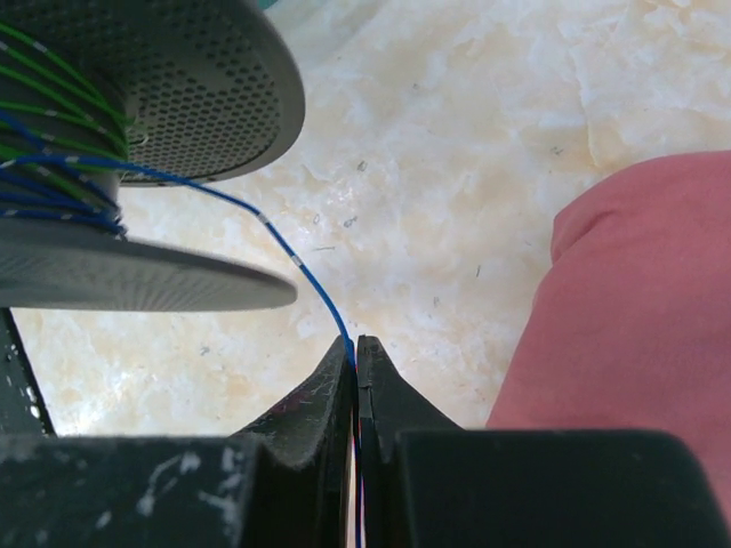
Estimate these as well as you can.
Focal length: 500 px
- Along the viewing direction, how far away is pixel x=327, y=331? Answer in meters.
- 0.329m
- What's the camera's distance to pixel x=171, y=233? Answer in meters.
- 0.388m
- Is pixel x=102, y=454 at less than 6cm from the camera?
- yes
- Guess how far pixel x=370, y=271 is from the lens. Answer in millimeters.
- 322mm
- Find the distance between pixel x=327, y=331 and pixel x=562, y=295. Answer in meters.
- 0.154m
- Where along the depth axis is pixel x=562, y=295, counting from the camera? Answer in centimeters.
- 23.6cm
